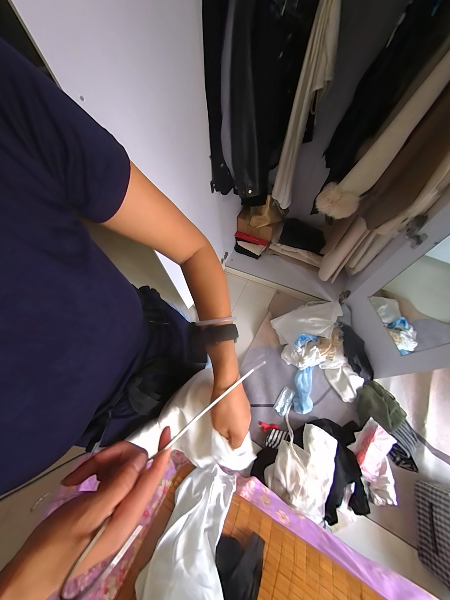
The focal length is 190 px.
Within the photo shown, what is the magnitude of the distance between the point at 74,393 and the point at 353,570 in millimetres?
1042

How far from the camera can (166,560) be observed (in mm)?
531

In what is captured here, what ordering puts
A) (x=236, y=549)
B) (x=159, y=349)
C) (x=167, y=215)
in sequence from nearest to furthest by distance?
(x=167, y=215)
(x=159, y=349)
(x=236, y=549)

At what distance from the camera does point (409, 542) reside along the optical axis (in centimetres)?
83.1

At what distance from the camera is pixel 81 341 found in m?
0.161

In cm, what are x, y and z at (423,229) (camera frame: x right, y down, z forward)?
(69.7, -24.8, 66.4)

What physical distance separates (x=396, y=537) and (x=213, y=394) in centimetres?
136.4

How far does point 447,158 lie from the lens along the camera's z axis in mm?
559

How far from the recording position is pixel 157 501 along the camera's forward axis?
625 mm

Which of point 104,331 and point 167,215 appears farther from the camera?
point 167,215

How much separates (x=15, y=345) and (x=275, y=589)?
3.004 ft

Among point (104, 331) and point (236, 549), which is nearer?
point (104, 331)

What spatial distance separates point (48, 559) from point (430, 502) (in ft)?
4.773

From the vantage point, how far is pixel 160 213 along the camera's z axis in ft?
0.769

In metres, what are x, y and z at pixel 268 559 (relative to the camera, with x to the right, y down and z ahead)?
(0.130, 0.767, 0.561)

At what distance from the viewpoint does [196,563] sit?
522 mm

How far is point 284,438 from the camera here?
1008mm

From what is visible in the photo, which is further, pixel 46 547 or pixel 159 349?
pixel 159 349

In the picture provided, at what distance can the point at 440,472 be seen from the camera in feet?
3.042

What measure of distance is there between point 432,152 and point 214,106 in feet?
2.512

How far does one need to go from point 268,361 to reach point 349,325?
537 millimetres

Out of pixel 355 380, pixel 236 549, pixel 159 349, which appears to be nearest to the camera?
pixel 159 349

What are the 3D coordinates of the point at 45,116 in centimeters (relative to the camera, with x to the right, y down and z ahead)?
(-12.3, -12.5, 13.0)
